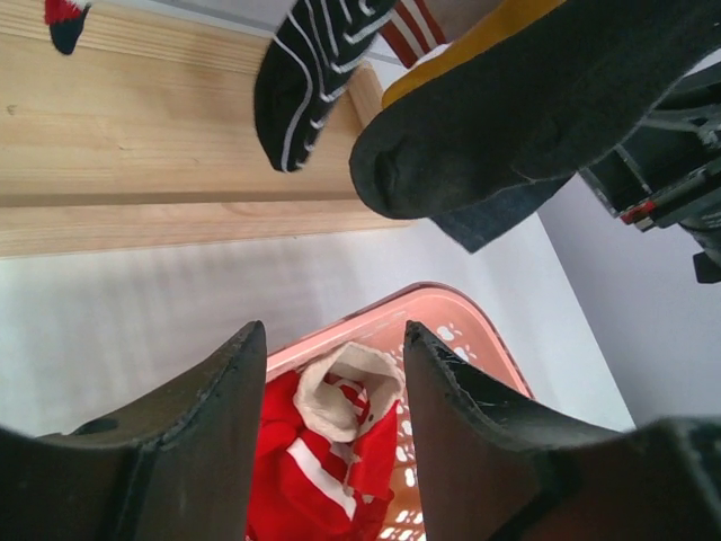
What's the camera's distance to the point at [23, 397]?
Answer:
33.4 cm
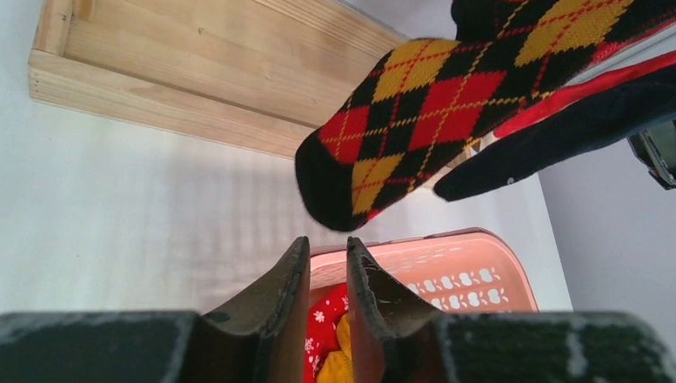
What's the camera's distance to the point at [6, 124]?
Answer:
29.9 cm
